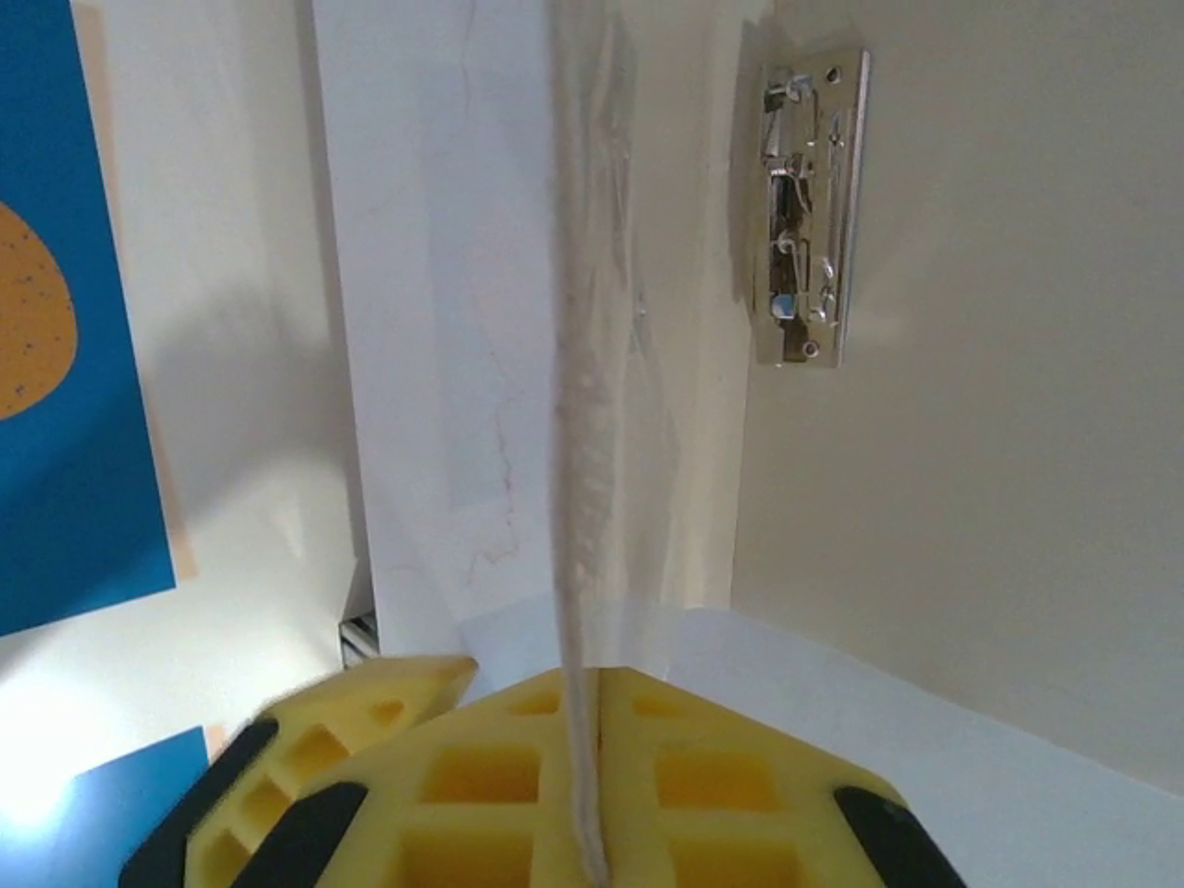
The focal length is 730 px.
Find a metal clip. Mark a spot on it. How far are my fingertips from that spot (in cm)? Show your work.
Where the fingertips would meet: pixel (598, 704), depth ≈ 9.4 cm
Metal clip: pixel (805, 213), depth ≈ 24.6 cm
Forward = object depth - fingertip depth = 24.6 - 9.4 = 15.2 cm
Right of the fingertips ≈ 7.2 cm
Down from the fingertips ≈ -11.2 cm
Distance = √(forward² + right² + down²) = √(15.2² + 7.2² + (-11.2)²) = 20.2 cm
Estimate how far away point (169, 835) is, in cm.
13.5
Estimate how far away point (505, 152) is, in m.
0.362
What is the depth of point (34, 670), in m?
0.513
